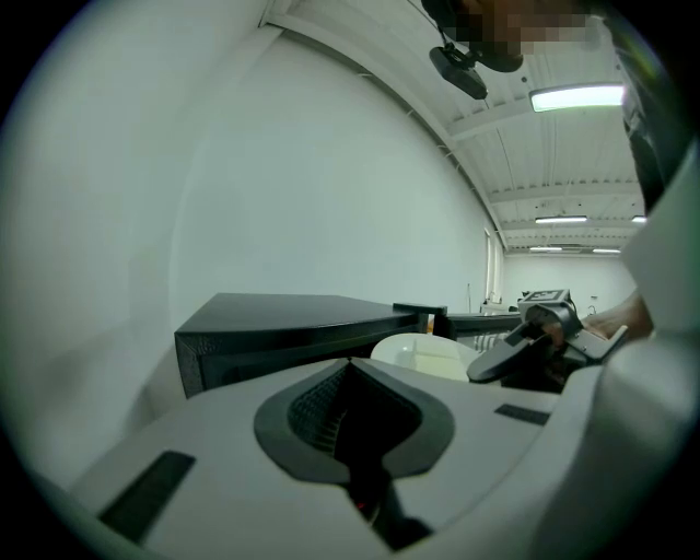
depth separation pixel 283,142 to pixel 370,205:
30.0 centimeters
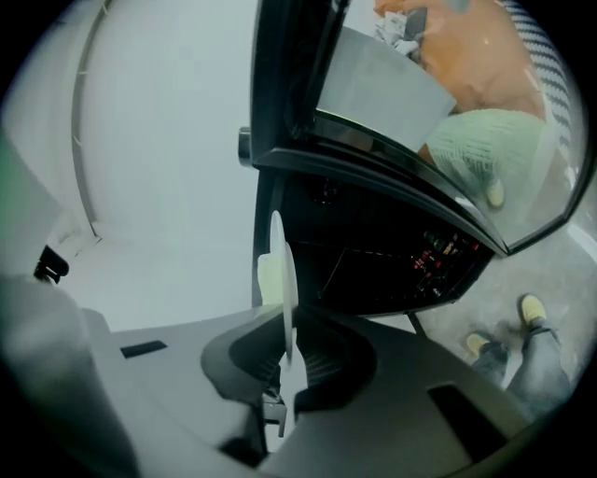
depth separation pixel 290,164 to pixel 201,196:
51.9 centimeters
